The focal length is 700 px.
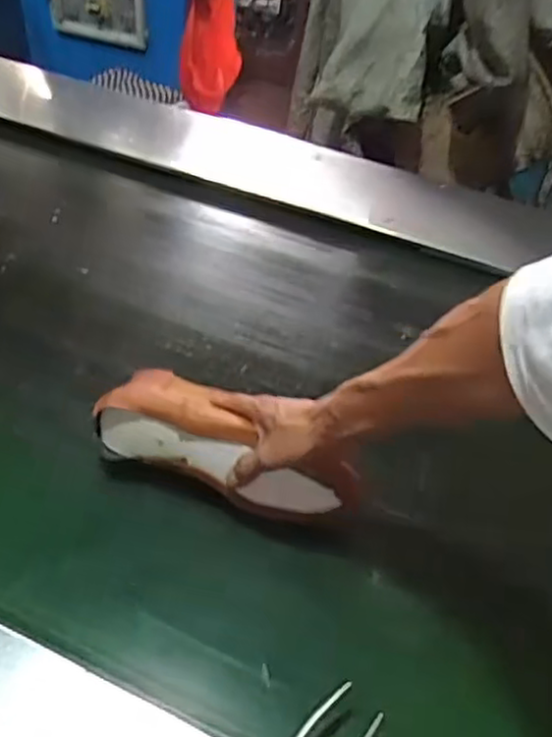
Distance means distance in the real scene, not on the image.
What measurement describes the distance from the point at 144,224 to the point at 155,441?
0.52 m

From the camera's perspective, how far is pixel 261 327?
0.97 m

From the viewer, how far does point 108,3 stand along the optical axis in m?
2.16

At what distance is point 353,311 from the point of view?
3.279ft

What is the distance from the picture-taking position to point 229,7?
229.5 centimetres

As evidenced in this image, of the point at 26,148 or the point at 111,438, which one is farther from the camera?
the point at 26,148

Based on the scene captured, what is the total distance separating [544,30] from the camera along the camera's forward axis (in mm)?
1256

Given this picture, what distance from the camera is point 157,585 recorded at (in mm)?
678

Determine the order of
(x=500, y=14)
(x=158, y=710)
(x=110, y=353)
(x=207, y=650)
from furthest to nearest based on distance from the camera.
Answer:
(x=500, y=14) → (x=110, y=353) → (x=207, y=650) → (x=158, y=710)

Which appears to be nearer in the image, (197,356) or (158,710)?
(158,710)

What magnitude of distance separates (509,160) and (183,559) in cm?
111.3

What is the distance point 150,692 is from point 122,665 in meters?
0.03

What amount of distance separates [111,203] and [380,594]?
2.607 ft

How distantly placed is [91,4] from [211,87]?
1.564ft

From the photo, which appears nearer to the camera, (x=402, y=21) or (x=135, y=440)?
(x=135, y=440)

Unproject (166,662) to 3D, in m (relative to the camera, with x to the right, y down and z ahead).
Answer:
(-0.095, 0.254, 0.627)

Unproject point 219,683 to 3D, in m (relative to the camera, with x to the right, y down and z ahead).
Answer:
(-0.049, 0.270, 0.622)

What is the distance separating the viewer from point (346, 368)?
90.4 centimetres

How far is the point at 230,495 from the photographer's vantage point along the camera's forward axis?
72.7 cm

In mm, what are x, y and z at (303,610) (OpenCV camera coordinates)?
(25, 225, 672)

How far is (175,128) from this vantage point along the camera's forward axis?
1.39 m

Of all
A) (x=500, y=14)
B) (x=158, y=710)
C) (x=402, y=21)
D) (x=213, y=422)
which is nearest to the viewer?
(x=158, y=710)

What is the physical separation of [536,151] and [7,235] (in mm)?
1118
